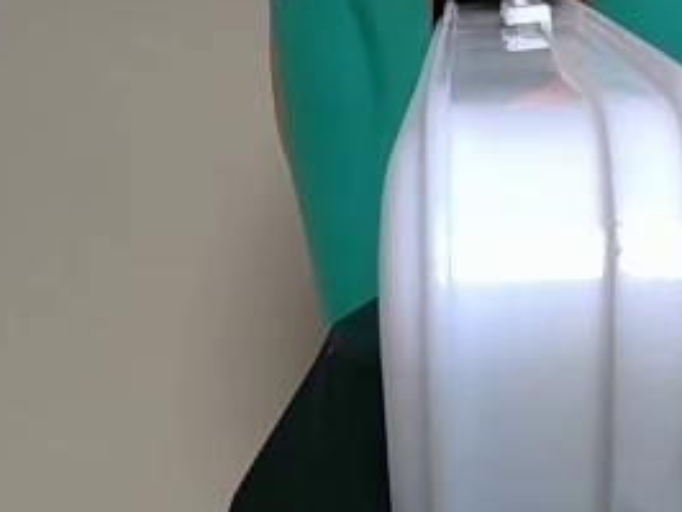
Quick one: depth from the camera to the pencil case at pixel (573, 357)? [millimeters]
About 70 millimeters

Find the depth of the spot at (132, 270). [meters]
About 0.447 meters

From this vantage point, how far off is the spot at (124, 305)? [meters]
About 0.432 meters

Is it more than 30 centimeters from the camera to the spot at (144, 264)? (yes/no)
Yes

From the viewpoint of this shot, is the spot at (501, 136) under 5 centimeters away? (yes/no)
No

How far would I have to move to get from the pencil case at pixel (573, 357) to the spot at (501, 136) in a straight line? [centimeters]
About 1.8 centimeters

